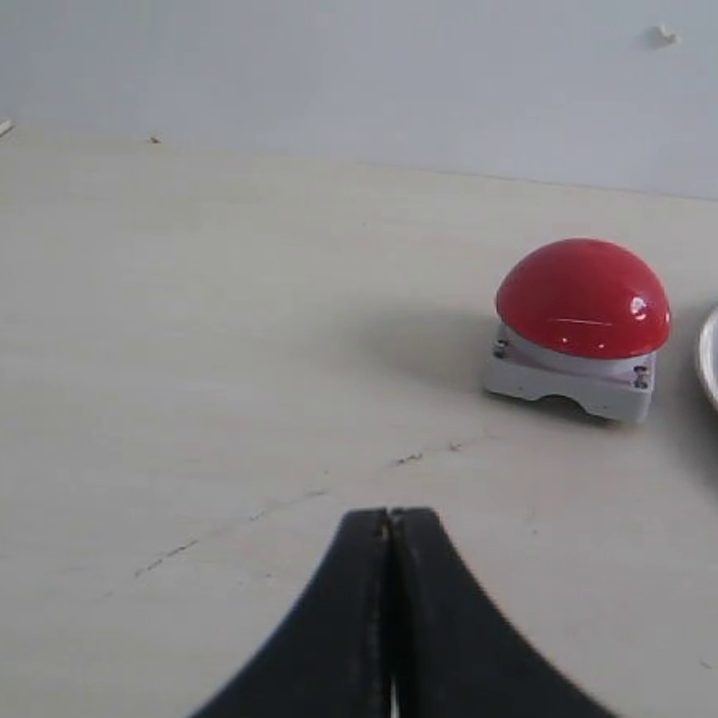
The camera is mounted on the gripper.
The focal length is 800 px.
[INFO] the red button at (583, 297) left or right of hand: Right
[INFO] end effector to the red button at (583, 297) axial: 23 cm
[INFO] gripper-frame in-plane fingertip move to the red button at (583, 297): Right 9 cm, down 3 cm
